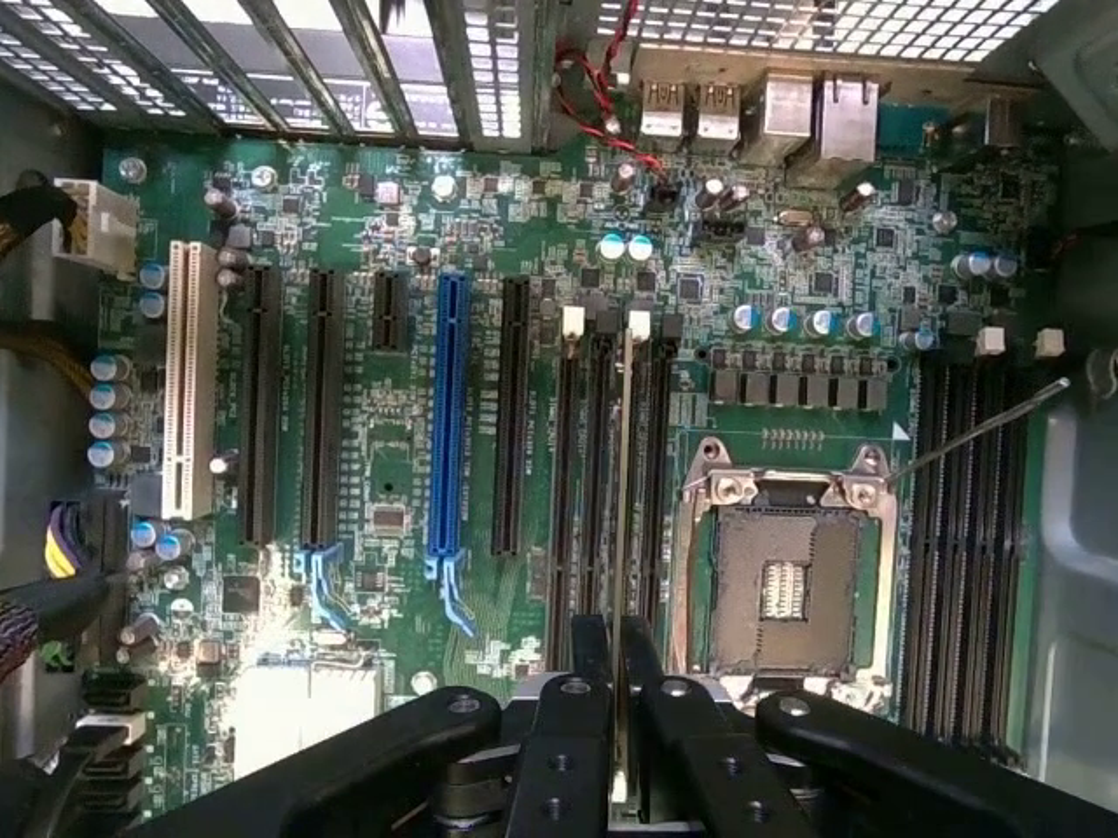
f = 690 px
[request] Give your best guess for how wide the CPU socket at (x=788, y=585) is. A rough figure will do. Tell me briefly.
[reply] It measures about 8 cm.
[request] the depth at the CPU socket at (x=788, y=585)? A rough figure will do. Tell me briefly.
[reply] I'd say 23 cm.
